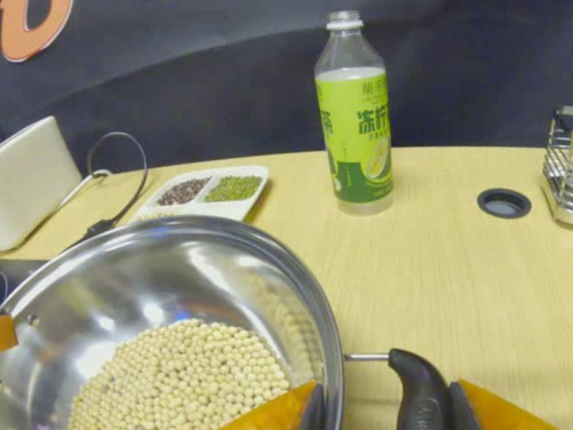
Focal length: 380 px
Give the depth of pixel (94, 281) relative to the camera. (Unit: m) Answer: about 0.256 m
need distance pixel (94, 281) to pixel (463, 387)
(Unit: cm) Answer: about 26.2 cm
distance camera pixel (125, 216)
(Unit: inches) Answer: about 18.6 in
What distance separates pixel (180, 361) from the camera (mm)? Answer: about 224 mm
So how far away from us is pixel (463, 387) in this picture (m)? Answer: about 0.112 m
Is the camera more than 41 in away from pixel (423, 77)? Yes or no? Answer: no
